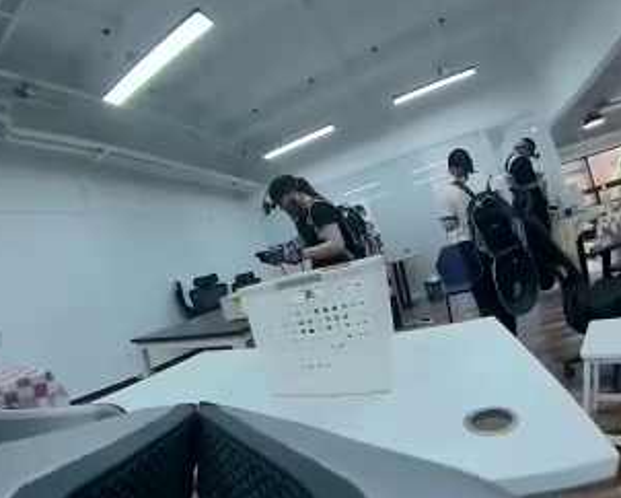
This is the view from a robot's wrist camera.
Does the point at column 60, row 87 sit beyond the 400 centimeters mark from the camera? no
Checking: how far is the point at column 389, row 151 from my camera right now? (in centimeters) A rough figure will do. 556
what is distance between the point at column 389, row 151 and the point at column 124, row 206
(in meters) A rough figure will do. 4.48
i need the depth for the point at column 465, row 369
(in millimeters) 554
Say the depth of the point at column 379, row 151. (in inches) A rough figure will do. 222
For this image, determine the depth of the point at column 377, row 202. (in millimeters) 5659
